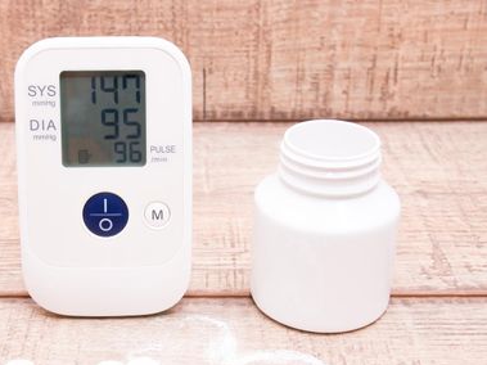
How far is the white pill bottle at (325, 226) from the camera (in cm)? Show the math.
Edges: (325, 120), (325, 333)
Real size: about 7.9 cm
Apparent size = 333 - 120 = 213 px
Focal length: about 1730 px
Depth = focal length * real size / apparent size = 1730 * 7.9 / 213 = 64.2 cm
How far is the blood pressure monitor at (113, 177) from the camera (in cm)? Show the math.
Edges: (101, 36), (108, 317)
Real size: about 10.5 cm
Apparent size = sqrt((108 - 101)^2 + (317 - 36)^2) = 281 px
Depth = focal length * real size / apparent size = 1730 * 10.5 / 281 = 64.6 cm
